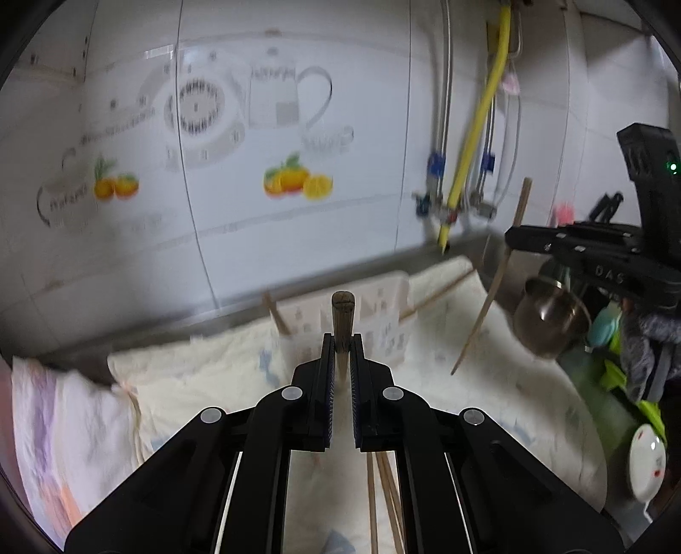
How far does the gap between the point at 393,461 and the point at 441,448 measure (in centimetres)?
30.1

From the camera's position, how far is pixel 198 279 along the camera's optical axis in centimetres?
33.4

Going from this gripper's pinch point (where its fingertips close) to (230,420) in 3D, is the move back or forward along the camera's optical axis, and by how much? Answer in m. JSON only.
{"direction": "back", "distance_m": 0.064}

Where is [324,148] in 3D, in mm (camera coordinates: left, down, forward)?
(26, -172, 328)

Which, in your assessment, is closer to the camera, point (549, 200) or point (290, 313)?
point (290, 313)

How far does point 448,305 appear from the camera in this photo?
53.7 centimetres

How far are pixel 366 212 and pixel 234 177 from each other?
0.710 ft

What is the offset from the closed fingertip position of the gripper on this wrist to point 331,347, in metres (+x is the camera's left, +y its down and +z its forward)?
(0.005, -0.002, -0.013)

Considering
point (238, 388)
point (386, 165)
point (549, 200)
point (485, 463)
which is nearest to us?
point (485, 463)

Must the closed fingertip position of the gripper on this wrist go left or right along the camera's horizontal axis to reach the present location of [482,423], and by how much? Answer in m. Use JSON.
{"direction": "right", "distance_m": 0.040}

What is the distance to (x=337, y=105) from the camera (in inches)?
11.85

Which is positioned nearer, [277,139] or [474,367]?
[277,139]

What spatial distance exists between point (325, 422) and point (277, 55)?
0.36 metres

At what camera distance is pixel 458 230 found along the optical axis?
0.57 metres

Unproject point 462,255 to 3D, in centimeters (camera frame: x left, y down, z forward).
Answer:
(-28.6, -4.9, 58.1)

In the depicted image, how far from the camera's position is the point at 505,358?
0.41 m

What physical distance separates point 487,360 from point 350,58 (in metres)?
0.54

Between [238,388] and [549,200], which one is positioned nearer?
[238,388]

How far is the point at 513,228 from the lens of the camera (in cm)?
17.3

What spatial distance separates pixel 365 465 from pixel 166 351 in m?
0.32

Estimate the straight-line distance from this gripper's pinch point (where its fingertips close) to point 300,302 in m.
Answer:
0.20

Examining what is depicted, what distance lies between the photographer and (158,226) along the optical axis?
10.56 inches

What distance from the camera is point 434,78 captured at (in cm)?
33.4

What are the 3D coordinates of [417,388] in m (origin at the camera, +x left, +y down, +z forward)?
(-0.117, 0.177, 0.375)

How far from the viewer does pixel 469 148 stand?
398mm

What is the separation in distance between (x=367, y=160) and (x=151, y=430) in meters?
0.53

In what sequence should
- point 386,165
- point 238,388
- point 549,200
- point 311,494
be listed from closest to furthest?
point 311,494
point 238,388
point 386,165
point 549,200
